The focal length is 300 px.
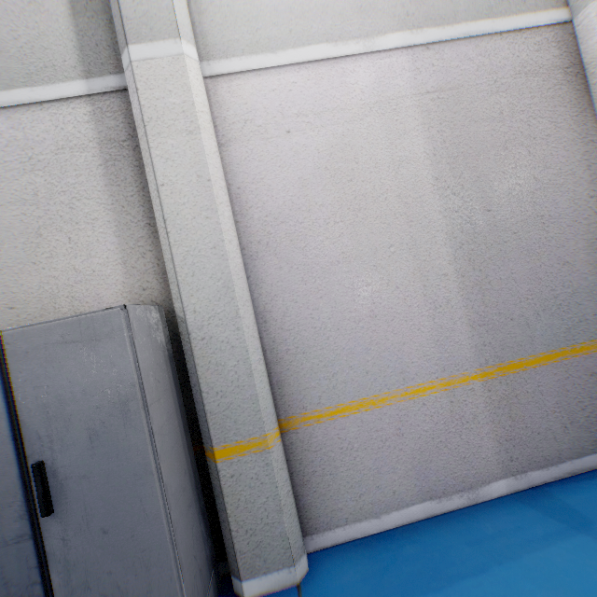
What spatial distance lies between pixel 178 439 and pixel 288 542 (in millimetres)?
1102

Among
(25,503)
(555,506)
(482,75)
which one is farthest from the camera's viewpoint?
(482,75)

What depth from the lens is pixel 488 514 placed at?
2.40m

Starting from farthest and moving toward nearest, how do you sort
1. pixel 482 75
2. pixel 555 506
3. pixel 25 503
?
pixel 482 75 → pixel 555 506 → pixel 25 503

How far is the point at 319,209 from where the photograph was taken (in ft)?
8.29

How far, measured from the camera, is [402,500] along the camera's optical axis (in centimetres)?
249

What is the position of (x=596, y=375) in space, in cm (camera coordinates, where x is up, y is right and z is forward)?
(-69, 266, 267)

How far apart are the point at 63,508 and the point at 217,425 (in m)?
0.92

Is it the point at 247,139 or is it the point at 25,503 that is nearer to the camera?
the point at 25,503

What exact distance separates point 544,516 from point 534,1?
4.44 meters

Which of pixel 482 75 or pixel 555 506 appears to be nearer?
pixel 555 506

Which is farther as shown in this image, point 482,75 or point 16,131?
point 482,75

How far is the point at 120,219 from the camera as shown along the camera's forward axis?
2.40 meters

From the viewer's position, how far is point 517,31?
8.98 feet

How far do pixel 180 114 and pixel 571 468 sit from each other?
437cm

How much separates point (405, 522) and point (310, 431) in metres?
1.11

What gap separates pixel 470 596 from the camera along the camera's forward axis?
1.83 meters

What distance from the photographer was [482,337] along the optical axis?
2.60m

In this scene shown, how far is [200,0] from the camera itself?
2518mm

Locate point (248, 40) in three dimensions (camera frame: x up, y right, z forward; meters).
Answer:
(2.19, -0.42, 2.54)

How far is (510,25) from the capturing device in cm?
273

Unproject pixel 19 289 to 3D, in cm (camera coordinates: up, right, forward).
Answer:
(7, -217, 232)

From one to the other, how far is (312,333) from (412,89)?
2.32m
